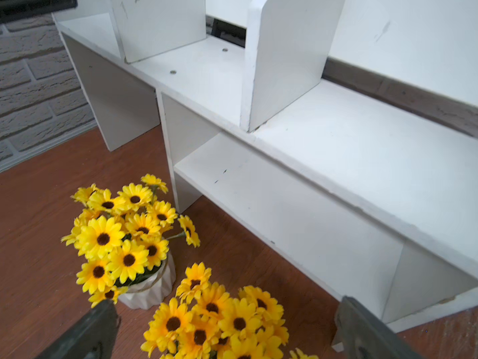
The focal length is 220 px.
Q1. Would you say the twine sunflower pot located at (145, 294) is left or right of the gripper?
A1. left

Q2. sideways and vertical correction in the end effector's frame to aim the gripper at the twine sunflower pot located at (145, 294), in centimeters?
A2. 11.5 centimeters to the left and 16.2 centimeters down

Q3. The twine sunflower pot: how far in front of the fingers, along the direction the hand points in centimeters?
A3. 14.0 centimeters

